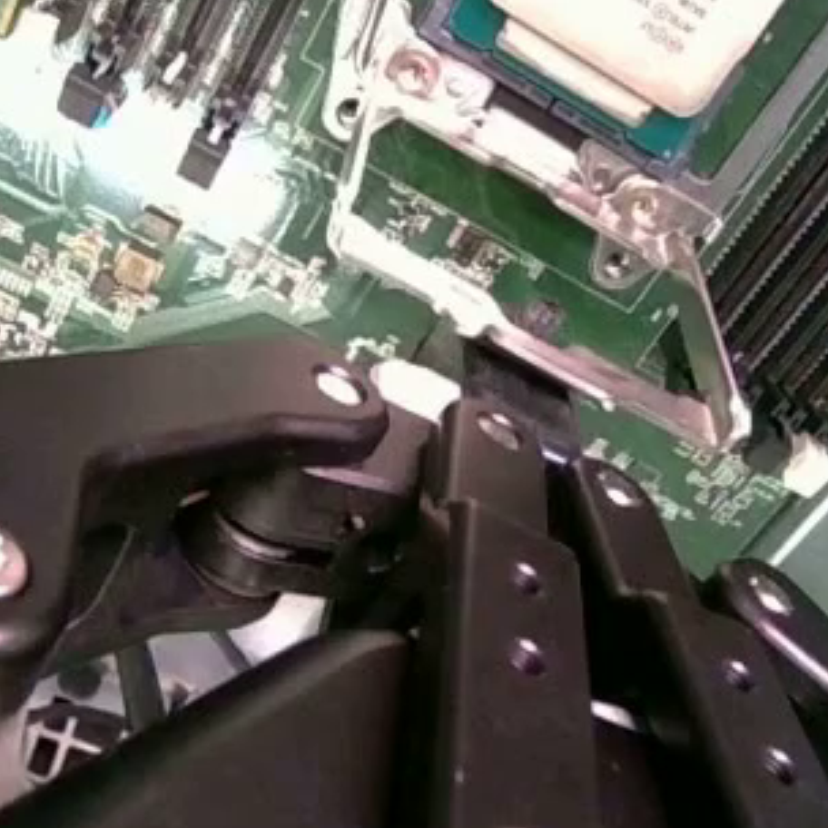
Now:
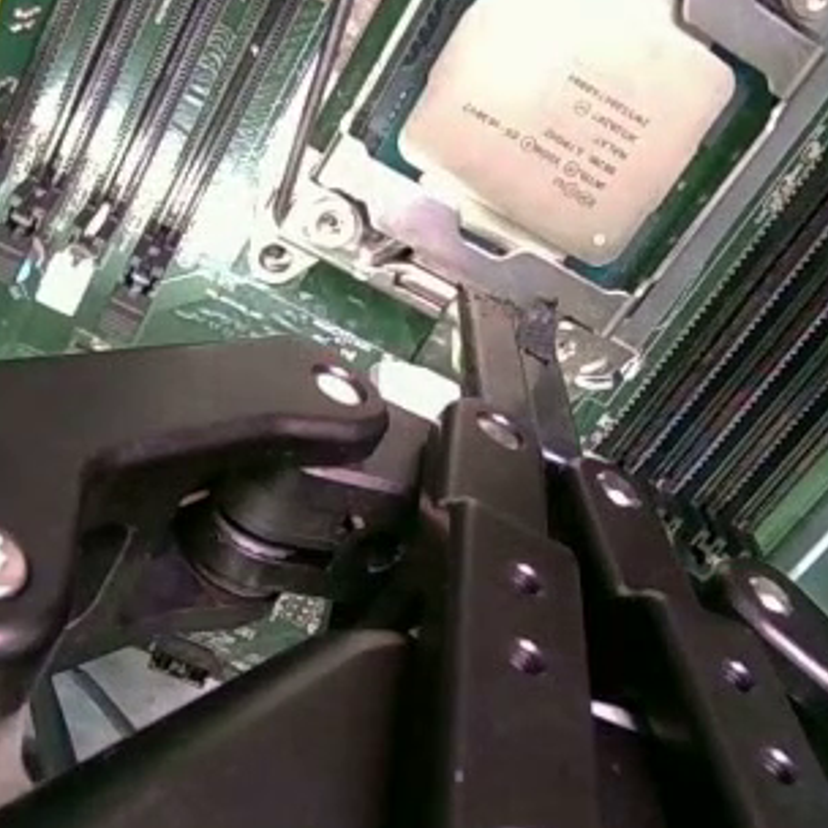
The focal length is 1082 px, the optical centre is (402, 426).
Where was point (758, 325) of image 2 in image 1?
out of view
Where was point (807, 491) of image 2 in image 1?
out of view
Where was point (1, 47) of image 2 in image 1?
out of view
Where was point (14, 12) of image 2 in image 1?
out of view
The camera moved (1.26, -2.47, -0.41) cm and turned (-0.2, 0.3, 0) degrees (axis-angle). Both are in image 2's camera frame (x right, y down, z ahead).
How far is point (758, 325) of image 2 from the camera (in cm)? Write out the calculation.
In image 1: out of view, so can't triangulate
Estimated depth ~ 19.6 cm
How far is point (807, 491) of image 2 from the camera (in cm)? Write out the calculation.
In image 1: out of view, so can't triangulate
Estimated depth ~ 21.3 cm
